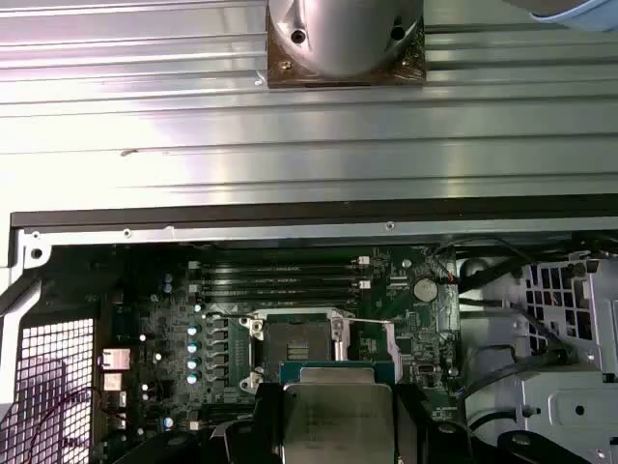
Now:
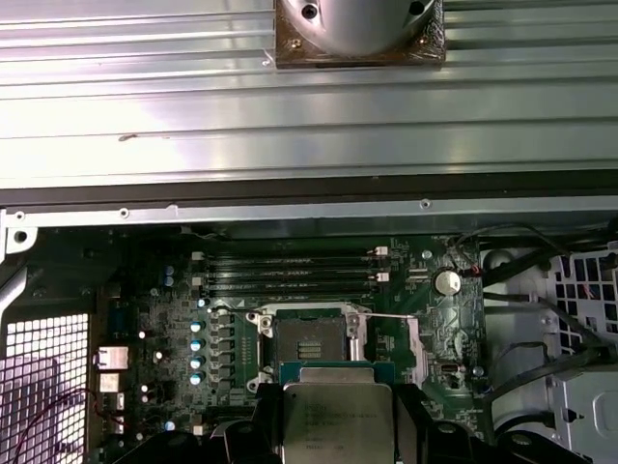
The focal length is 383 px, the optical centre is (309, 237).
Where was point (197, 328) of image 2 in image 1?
[194, 331]
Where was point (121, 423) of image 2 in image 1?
[123, 419]
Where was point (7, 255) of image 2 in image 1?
[24, 270]
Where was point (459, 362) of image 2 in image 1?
[435, 363]
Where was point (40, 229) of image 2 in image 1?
[53, 247]
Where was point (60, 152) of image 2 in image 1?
[66, 166]
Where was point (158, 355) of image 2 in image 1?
[158, 356]
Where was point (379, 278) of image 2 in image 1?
[362, 286]
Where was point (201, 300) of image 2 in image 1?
[197, 305]
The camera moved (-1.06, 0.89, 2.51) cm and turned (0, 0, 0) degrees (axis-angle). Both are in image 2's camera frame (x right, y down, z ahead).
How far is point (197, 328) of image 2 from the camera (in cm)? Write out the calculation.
In image 1: (194, 331)
Lens distortion: small
With the camera's turn undone = (194, 331) rotated by (0, 0, 0) degrees = (194, 331)
Disparity in x = 194 − 197 = -3 px, too small to triangulate
Depth by eye ≈ 30.9 cm
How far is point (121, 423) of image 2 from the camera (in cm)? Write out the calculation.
In image 1: (123, 419)
Lens distortion: small
With the camera's turn undone = (123, 419) rotated by (0, 0, 0) degrees = (123, 419)
Disparity in y = 419 − 423 = -4 px, too small to triangulate
Depth by eye ≈ 29.2 cm
